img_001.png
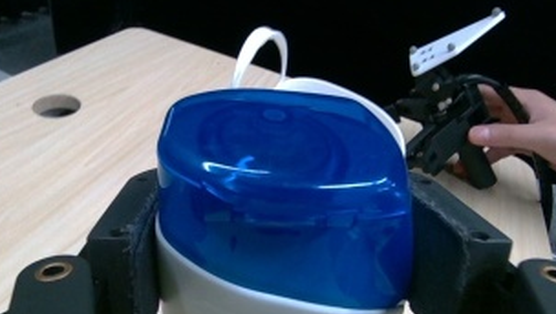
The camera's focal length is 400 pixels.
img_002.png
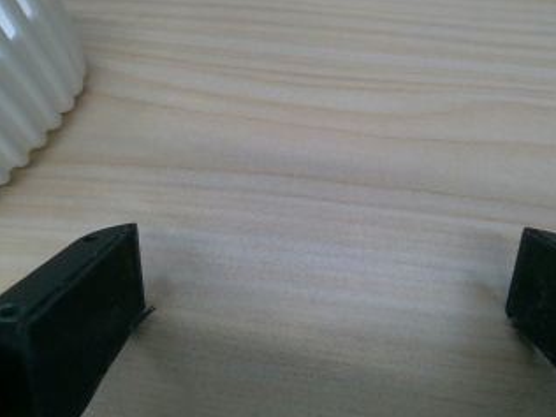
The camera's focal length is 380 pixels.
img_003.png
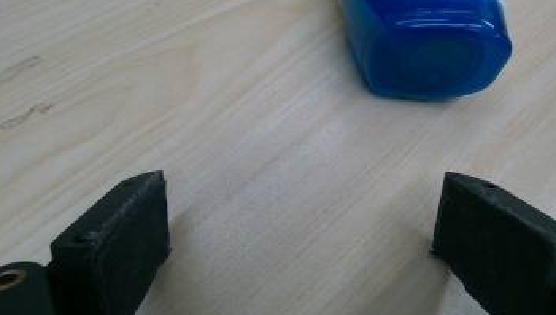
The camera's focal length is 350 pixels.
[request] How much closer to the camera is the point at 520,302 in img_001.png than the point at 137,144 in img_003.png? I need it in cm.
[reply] 5.5 centimetres
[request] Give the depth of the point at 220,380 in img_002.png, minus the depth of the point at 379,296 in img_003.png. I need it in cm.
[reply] 2.6 centimetres
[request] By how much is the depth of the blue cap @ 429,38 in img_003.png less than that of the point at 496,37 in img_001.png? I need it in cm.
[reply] 93.8 centimetres
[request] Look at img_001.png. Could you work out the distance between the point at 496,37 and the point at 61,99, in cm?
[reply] ~102.7 centimetres
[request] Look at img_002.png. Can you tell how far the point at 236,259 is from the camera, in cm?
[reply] ~14.0 centimetres
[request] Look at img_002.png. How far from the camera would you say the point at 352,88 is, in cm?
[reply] ~17.0 centimetres
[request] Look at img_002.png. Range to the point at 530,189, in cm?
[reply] ~14.4 centimetres
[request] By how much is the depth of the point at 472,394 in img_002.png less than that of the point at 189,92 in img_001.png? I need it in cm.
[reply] 37.8 centimetres
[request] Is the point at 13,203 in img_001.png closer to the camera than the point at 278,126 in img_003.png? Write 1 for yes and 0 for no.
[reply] 0
